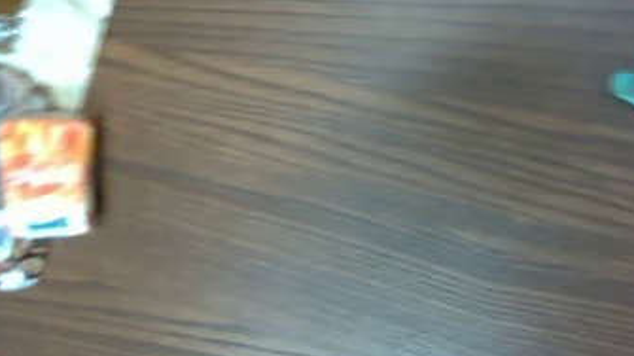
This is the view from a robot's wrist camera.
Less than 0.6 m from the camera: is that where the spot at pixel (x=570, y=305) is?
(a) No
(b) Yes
b
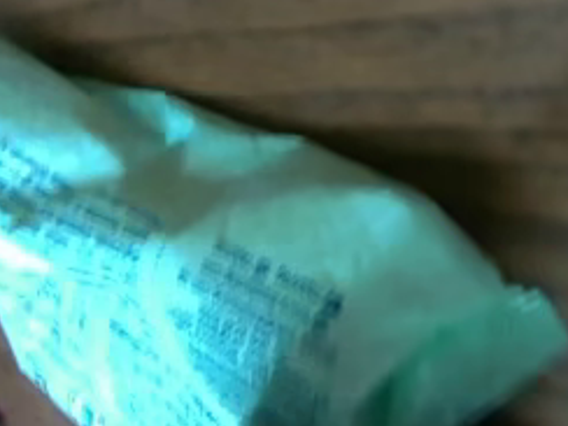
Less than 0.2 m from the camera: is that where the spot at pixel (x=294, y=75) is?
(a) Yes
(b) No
a
